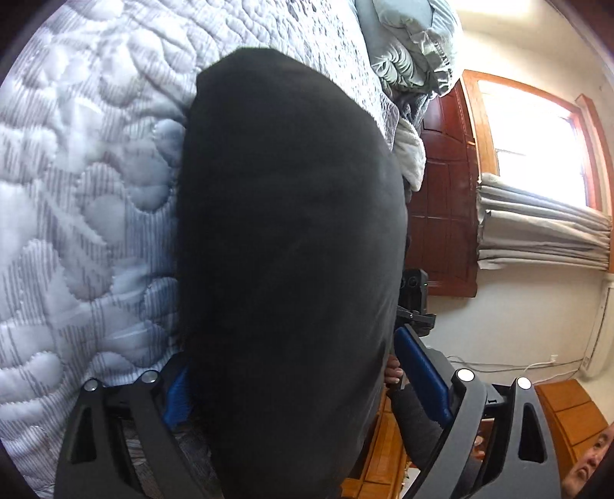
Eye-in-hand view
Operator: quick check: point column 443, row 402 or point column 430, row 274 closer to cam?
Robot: point column 443, row 402
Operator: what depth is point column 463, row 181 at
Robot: 114 cm
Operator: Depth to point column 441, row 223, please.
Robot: 120 cm
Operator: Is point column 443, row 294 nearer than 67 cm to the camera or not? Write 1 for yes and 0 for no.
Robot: 0
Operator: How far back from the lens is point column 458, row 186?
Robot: 115 cm
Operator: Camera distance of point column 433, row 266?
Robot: 124 cm
